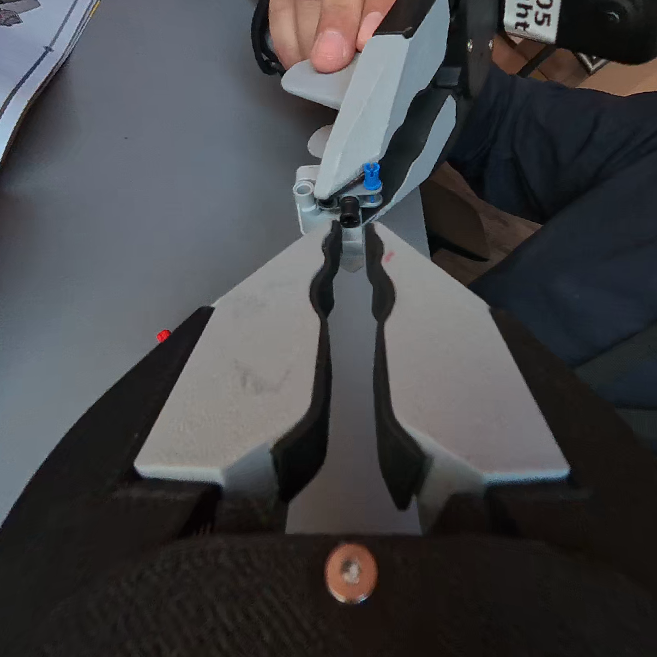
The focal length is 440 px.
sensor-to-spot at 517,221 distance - 177.6 cm
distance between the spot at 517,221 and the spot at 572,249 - 163.9 cm
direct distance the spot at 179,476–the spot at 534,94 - 45.0 cm
